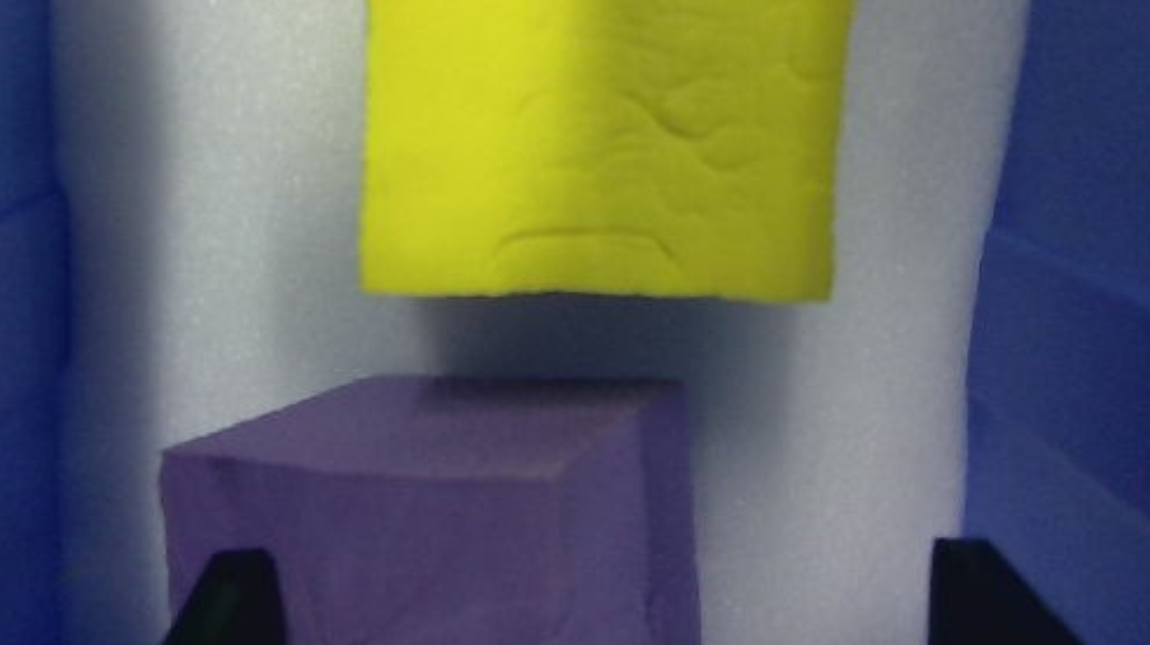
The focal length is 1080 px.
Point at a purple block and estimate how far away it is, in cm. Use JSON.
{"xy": [433, 566], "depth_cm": 12.7}
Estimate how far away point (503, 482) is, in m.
0.124
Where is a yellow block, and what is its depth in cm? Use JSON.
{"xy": [608, 59], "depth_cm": 12.9}
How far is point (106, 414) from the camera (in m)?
0.196
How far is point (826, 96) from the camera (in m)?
0.130
